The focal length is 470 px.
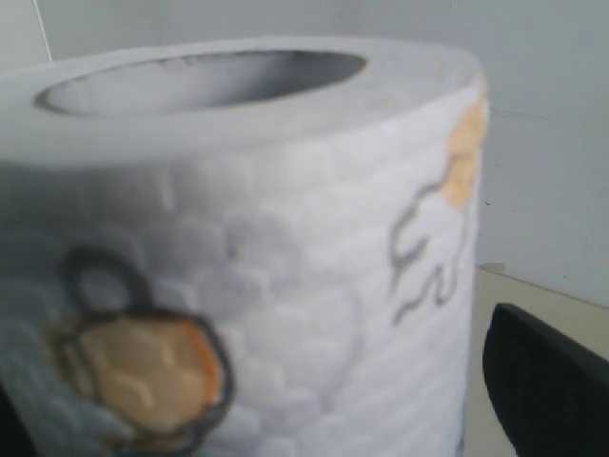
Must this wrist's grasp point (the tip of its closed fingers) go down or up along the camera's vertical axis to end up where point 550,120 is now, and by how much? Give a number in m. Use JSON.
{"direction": "up", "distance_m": 0.099}

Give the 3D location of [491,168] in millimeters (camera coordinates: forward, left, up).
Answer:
(410, -164, 35)

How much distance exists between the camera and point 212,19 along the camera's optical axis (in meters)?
0.557

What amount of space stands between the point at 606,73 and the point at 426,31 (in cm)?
13.9

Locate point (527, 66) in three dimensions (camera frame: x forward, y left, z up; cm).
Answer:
(35.8, -17.0, 10.8)

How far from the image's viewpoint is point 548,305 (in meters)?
0.396

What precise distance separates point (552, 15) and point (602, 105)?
7.3cm

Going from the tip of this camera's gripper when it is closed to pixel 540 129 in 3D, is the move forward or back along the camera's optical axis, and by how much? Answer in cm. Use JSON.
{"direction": "forward", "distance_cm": 25.1}

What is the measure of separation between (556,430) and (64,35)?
900 millimetres

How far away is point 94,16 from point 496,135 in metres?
0.615

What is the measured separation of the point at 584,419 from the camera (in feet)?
0.275

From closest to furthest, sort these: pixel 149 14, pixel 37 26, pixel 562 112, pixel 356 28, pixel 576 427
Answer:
pixel 576 427 → pixel 562 112 → pixel 356 28 → pixel 149 14 → pixel 37 26

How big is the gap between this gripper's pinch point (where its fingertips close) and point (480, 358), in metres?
0.270

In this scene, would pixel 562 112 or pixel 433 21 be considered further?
pixel 433 21

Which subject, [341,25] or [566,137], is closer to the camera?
[566,137]

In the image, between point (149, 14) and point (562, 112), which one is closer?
point (562, 112)

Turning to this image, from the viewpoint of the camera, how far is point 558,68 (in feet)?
1.134

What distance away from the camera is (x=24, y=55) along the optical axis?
0.821m

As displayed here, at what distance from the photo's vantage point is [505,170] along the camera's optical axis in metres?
0.403

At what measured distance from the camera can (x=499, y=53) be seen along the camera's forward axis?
0.368m

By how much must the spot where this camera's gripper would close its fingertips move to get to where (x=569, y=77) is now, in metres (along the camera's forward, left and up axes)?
(0.223, -0.193, 0.127)

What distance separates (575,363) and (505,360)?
0.023m

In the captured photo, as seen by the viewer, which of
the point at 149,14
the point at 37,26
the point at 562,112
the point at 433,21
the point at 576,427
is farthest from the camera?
the point at 37,26

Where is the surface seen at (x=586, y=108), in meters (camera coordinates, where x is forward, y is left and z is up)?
(0.344, -0.206, 0.073)

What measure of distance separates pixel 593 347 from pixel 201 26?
0.519m

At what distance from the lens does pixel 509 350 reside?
4.29 inches

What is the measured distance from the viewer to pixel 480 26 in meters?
0.369
